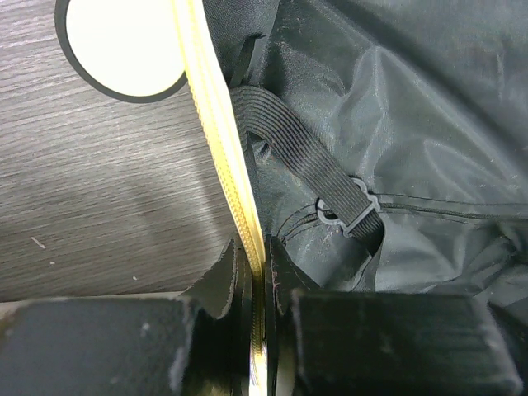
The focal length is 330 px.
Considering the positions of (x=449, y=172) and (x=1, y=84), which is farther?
(x=449, y=172)

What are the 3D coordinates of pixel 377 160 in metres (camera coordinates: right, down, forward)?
(0.074, -0.026, 0.214)

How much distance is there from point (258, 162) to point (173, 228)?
0.253 ft

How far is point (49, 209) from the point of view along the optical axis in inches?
8.14

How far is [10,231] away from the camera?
209 mm

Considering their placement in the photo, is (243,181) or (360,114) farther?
(360,114)

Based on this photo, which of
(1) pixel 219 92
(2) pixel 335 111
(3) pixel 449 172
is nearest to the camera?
(1) pixel 219 92

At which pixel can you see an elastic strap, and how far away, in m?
(289, 140), 0.193 m

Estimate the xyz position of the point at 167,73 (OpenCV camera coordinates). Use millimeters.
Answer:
(-55, -72, 183)

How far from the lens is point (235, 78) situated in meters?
0.183

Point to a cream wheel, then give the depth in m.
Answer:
(125, 45), 0.173 m

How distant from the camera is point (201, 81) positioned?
90 mm

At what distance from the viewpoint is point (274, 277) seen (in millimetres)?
90

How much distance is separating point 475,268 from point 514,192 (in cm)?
6.6

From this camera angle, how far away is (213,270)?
97mm

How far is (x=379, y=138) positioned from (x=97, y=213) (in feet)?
0.627

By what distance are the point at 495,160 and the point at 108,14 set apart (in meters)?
0.256

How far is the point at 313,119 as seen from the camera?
196mm

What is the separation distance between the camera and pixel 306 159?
7.72 inches
